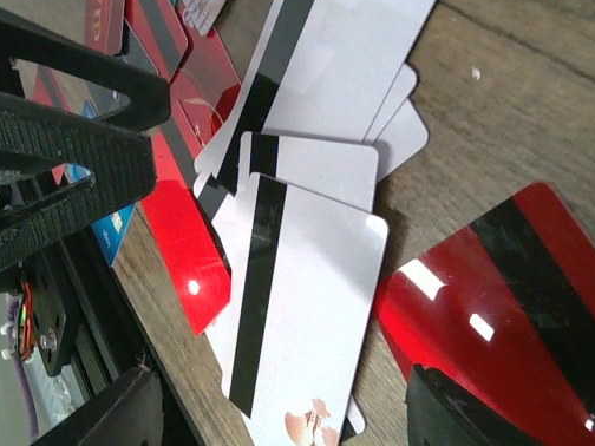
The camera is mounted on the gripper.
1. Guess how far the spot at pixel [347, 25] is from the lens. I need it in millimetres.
The camera is 125 mm from the spot at pixel [347, 25].
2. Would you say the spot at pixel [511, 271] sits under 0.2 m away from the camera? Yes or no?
Yes.
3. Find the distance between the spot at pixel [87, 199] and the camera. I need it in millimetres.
Approximately 112 mm.
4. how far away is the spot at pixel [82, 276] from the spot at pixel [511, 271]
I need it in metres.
Roughly 0.246 m in a straight line.
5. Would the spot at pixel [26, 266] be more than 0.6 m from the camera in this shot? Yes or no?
No.
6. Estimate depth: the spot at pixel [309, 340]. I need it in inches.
It's 5.5 in away.
